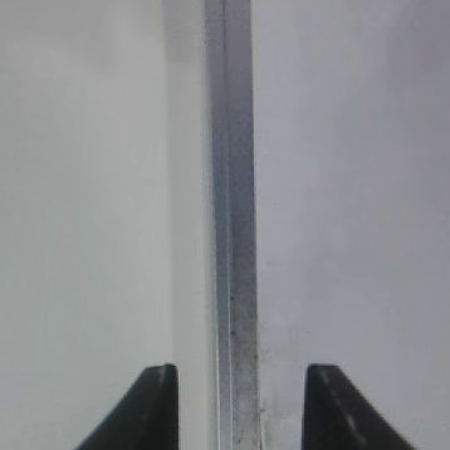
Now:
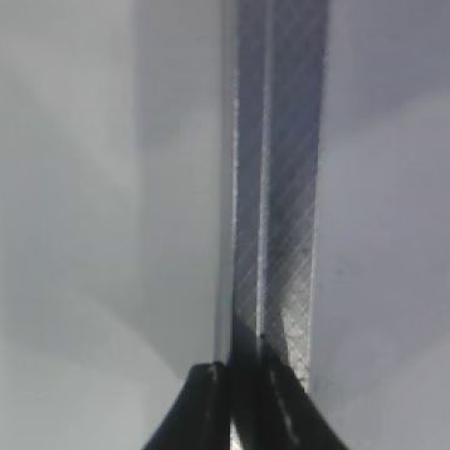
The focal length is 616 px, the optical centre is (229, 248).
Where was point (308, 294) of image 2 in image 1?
[251, 265]
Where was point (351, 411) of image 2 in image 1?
[280, 334]
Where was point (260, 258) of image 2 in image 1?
[225, 246]
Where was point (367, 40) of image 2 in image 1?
[269, 138]
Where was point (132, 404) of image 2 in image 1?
[159, 331]
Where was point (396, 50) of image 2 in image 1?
[284, 142]
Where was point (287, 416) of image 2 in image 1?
on the gripper
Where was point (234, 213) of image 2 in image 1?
[210, 223]
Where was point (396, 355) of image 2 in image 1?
[303, 300]
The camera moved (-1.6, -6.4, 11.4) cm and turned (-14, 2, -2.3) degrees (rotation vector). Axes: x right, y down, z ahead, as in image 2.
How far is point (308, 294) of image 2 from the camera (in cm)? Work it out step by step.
Match in image 1: (251, 265)
Lens distortion: small
Without the rotation = (251, 265) rotated by (14, -2, 2.3) degrees = (232, 113)
Shift in y = 113 - 294 = -181 px
Pixels from centre = 113 - 248 = -135 px
Depth = (focal length * move down - pixels from centre * move ahead) / shift = (616 * (-6.4) - (-135) * 11.4) / (-181) = (-3942.4 - (-1539)) / (-181) = -2403.4 / (-181) = 13.3 cm
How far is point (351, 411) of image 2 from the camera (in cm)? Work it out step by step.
Match in image 1: (280, 334)
Lens distortion: small
Without the rotation = (280, 334) rotated by (14, -2, 2.3) degrees = (258, 184)
Shift in y = 184 - 411 = -227 px
Pixels from centre = 184 - 248 = -64 px
Depth = (focal length * move down - pixels from centre * move ahead) / shift = (616 * (-6.4) - (-64) * 11.4) / (-227) = (-3942.4 - (-729.6)) / (-227) = -3212.8 / (-227) = 14.2 cm
